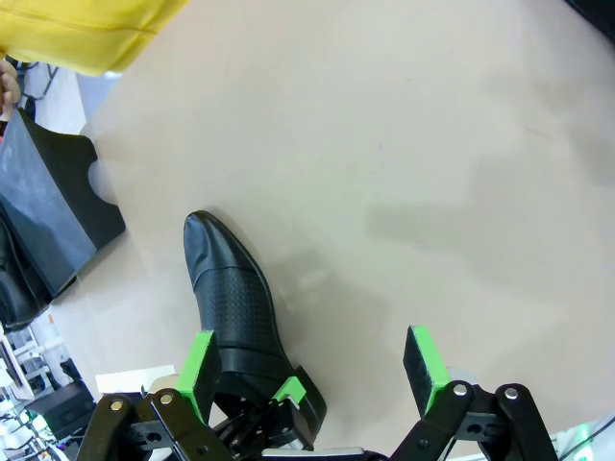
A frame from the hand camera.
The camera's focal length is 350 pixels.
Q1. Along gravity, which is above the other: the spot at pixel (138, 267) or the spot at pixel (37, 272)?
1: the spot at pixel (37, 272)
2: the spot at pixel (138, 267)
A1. 1: the spot at pixel (37, 272)

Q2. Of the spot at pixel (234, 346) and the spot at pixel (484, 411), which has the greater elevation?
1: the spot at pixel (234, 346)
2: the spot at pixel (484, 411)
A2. 2: the spot at pixel (484, 411)

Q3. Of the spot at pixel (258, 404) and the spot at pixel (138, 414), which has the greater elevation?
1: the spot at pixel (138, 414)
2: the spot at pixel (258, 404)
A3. 1: the spot at pixel (138, 414)

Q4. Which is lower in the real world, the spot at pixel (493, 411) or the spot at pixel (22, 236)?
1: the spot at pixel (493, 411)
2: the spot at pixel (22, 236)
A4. 2: the spot at pixel (22, 236)

